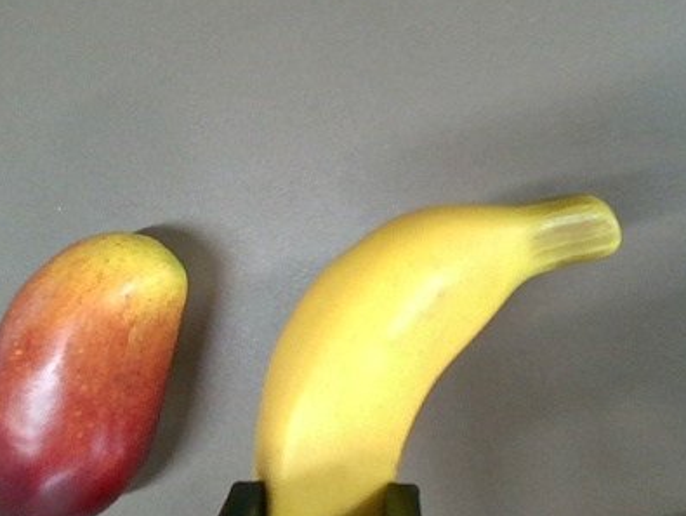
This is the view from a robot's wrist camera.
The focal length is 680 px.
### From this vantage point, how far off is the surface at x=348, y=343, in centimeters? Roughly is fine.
Roughly 15cm

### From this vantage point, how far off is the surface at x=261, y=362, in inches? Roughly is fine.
Roughly 11in

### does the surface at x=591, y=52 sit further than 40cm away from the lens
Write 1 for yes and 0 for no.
0

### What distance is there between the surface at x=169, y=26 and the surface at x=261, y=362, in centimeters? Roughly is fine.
Roughly 14cm

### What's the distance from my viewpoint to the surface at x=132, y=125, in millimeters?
Roughly 274mm

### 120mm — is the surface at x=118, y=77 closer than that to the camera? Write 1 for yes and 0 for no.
0

